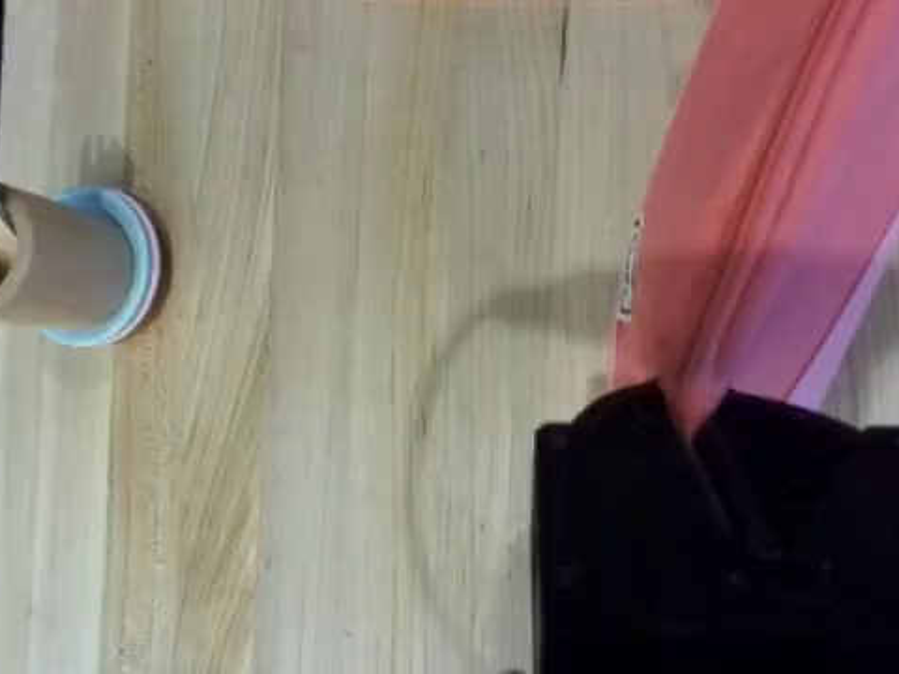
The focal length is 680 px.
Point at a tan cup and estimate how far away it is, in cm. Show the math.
Location: (62, 289)
Opposite edges: (19, 322), (36, 198)
Size in pixels = sqrt((36 - 19)^2 + (322 - 198)^2) = 125 px
Physical size: about 5.4 cm
Depth = focal length * physical size / size in pixels = 680 * 5.4 / 125 = 29.4 cm
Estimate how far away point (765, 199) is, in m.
0.177
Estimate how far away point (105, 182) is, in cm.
35.2
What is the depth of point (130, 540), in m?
0.344
